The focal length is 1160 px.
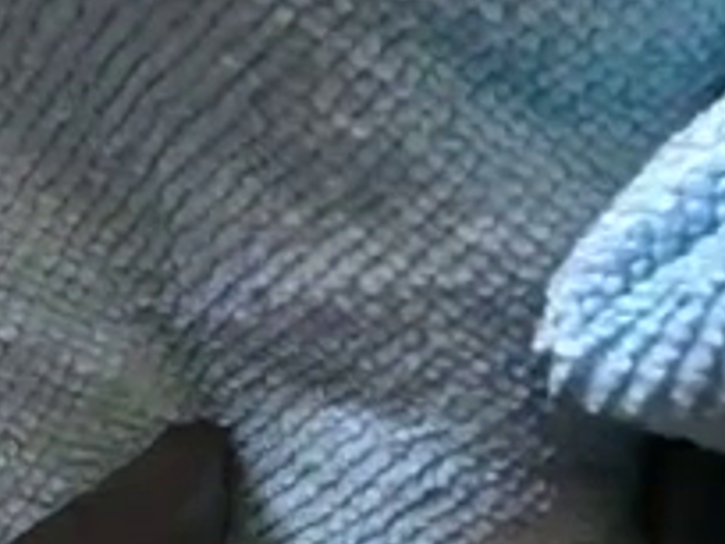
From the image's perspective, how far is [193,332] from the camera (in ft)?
0.333

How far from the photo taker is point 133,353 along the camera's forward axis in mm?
103

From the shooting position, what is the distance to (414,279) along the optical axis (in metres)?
0.095

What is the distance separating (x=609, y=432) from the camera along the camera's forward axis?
100 millimetres

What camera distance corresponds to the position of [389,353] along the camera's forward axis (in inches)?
3.82

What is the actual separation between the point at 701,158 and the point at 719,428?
1.9cm

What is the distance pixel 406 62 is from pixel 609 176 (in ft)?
0.066

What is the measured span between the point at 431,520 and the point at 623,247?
3.1 centimetres

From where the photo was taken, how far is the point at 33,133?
95mm

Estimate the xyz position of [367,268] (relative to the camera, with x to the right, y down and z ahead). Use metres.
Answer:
(0.000, 0.000, 0.095)

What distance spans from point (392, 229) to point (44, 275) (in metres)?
0.031

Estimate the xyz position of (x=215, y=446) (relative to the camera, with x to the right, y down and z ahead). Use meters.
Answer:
(-0.013, 0.015, 0.098)

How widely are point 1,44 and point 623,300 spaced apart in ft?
0.171

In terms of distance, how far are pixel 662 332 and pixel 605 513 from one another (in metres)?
0.029

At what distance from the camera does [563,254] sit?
0.311 ft

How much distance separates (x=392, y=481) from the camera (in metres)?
0.099

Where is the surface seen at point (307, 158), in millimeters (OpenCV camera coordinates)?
(-4, -9, 93)

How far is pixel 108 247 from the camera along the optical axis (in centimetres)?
9.9
